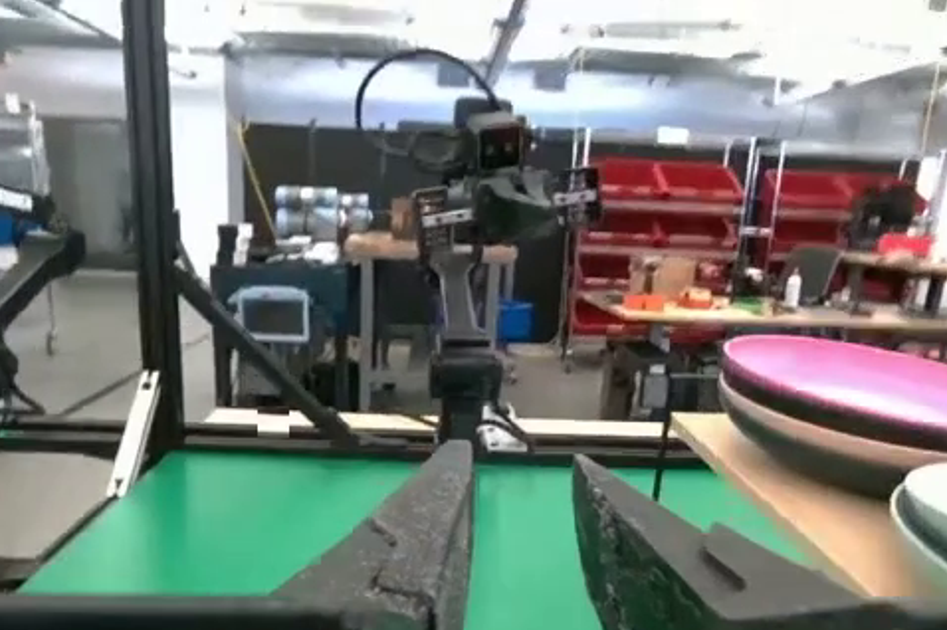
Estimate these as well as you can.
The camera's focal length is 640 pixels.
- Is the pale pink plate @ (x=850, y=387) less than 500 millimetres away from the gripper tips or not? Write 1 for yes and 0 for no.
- 1
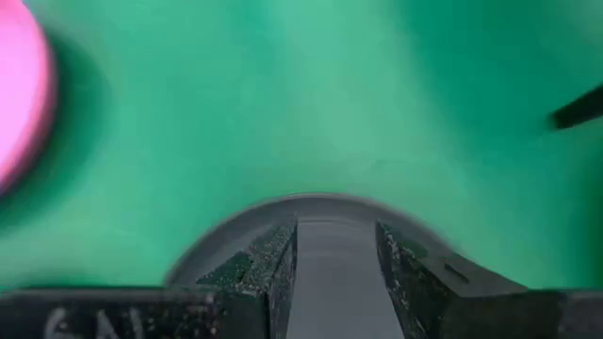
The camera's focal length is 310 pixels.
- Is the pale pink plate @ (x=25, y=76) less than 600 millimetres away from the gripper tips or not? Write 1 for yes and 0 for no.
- 1
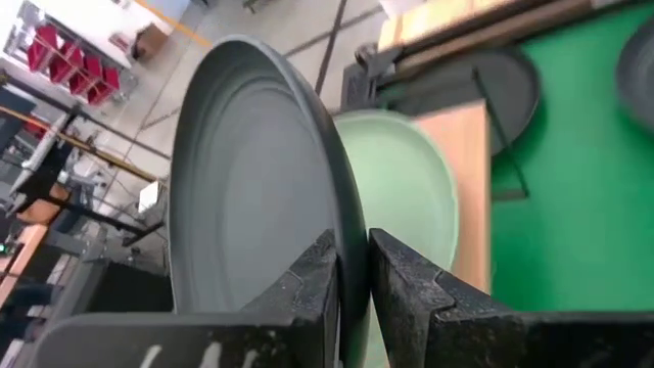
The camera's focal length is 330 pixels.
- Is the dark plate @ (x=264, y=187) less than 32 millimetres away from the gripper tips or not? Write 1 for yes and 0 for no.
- 0
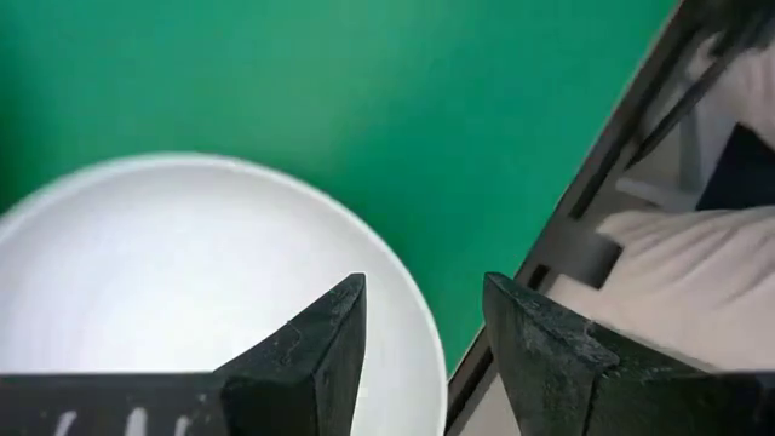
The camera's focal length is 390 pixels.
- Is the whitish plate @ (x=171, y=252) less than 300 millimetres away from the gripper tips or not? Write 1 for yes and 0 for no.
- 1
